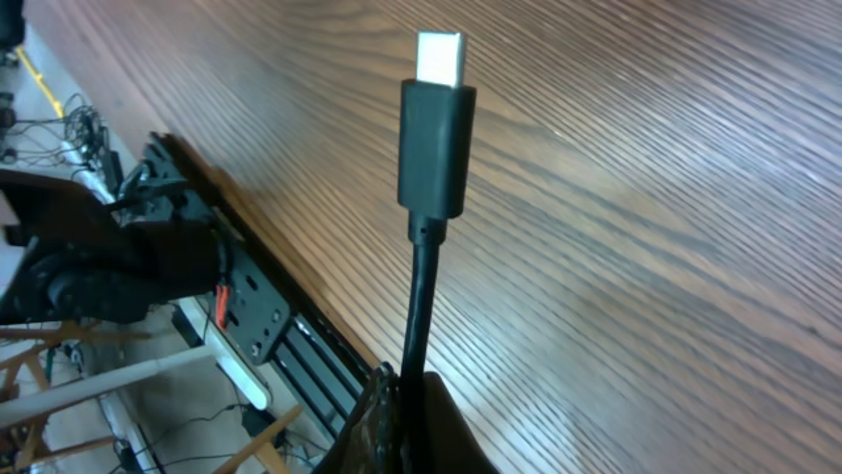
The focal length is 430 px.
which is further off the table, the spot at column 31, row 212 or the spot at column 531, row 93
The spot at column 31, row 212
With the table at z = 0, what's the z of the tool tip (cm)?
16.8 cm
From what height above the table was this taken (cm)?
24.6 cm
